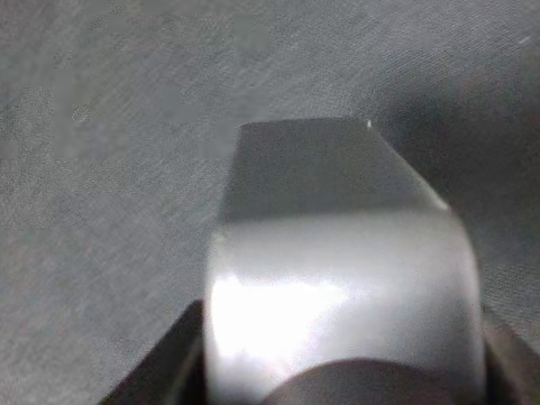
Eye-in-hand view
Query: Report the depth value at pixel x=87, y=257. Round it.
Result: Roughly 32 centimeters.
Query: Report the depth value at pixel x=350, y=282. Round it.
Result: Roughly 9 centimeters.
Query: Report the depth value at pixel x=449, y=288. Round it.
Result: Roughly 9 centimeters.
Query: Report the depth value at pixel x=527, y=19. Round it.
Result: Roughly 31 centimeters.
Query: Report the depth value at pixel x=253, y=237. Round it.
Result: Roughly 9 centimeters.
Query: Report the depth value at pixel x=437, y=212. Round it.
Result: Roughly 9 centimeters.
